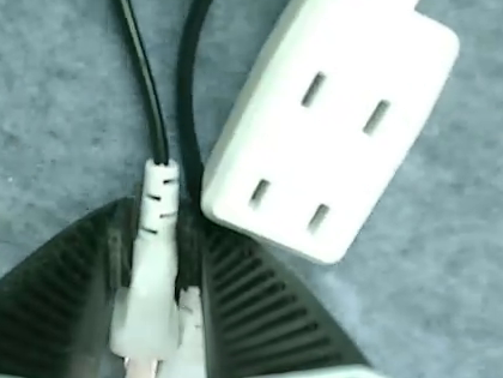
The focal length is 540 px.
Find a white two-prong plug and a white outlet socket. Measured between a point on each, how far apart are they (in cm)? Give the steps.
White two-prong plug: at (155, 288), depth ~ 11.5 cm
White outlet socket: at (328, 151), depth ~ 9.6 cm
Offset in the image plane ~ 4.4 cm
Depth offset = 11.5 - 9.6 = 1.9 cm
Straight-line distance = sqrt(offset in the image plane**2 + depth offset**2) = sqrt(4.4**2 + 1.9**2) = 4.8 cm
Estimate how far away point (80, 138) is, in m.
0.117
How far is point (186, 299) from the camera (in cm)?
11.9
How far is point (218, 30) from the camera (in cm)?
10.9
